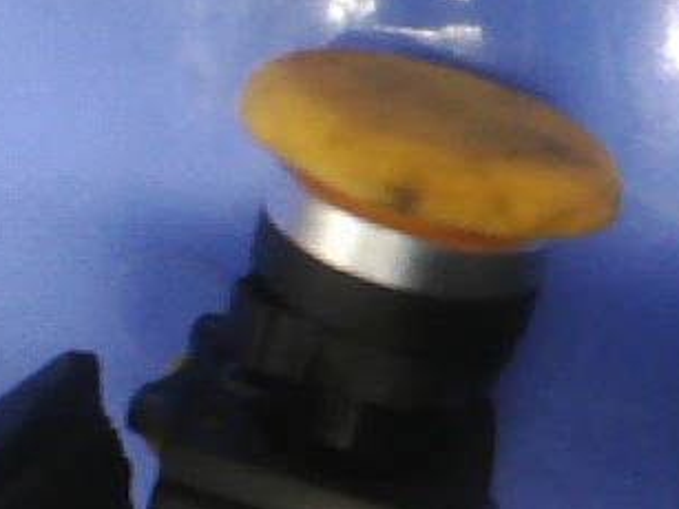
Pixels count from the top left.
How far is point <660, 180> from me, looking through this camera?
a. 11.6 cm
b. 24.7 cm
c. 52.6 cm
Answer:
a
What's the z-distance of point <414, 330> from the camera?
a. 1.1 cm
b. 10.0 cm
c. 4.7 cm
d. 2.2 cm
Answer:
b
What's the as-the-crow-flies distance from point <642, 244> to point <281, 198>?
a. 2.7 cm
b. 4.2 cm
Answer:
b
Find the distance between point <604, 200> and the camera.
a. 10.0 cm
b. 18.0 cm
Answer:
a
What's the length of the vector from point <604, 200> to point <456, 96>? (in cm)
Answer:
1.8 cm
